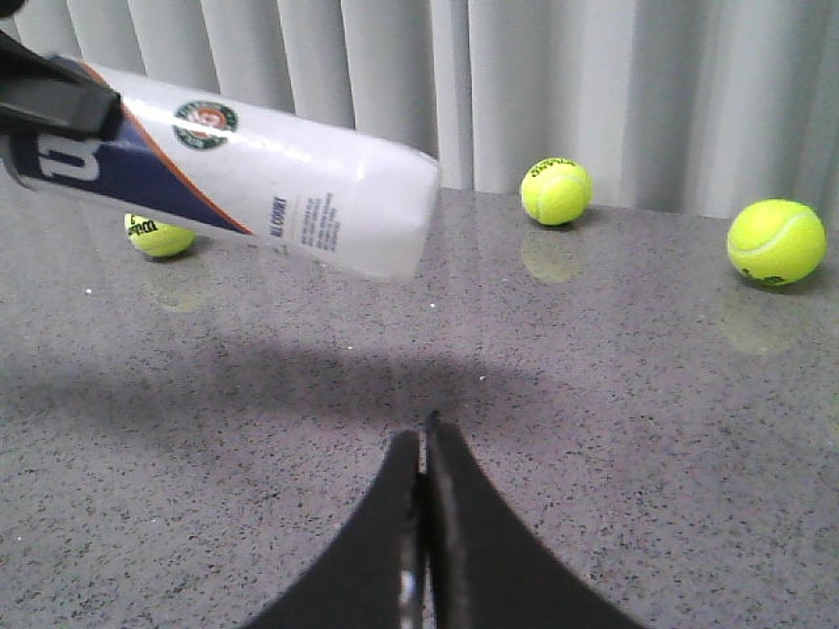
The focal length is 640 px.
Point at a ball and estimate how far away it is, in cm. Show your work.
Location: (776, 245)
Endpoints: (776, 199), (776, 285)
Size in pixels = 285 - 199 = 86 px
Actual size ≈ 6.5 cm
Distance from the camera = focal length * actual size / size in pixels = 640 * 6.5 / 86 = 48.4 cm
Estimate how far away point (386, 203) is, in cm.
30.2
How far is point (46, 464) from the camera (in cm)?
39.8
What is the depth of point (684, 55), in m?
0.608
